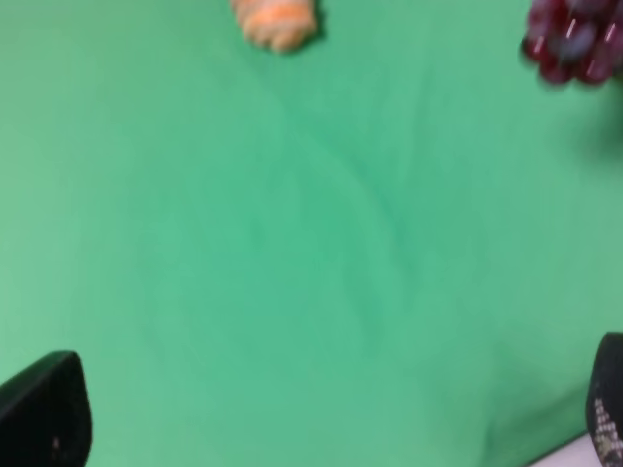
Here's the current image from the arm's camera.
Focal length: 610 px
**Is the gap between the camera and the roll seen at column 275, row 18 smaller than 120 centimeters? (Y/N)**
Y.

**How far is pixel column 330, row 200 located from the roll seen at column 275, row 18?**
14.7 centimeters.

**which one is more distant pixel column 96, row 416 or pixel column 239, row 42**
Pixel column 239, row 42.

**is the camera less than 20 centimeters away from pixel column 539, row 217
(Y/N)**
N.

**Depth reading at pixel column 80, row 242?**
45.7 centimeters.

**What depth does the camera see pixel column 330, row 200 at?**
46.3 centimeters.

